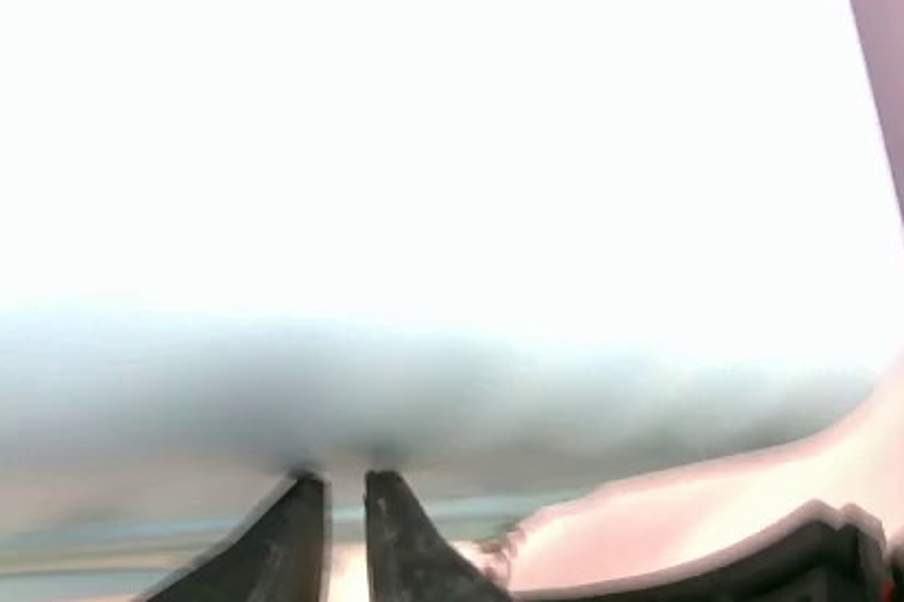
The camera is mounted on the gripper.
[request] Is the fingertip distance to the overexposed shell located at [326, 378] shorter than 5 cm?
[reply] Yes.
